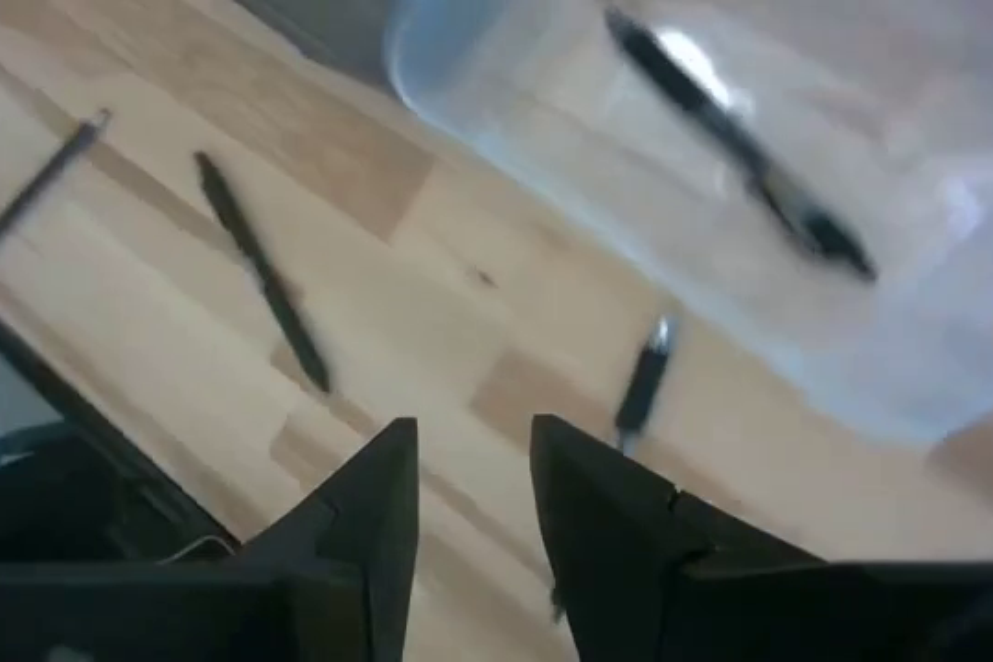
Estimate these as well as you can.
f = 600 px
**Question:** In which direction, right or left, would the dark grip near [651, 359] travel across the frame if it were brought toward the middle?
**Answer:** left

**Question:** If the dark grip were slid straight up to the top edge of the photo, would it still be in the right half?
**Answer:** yes

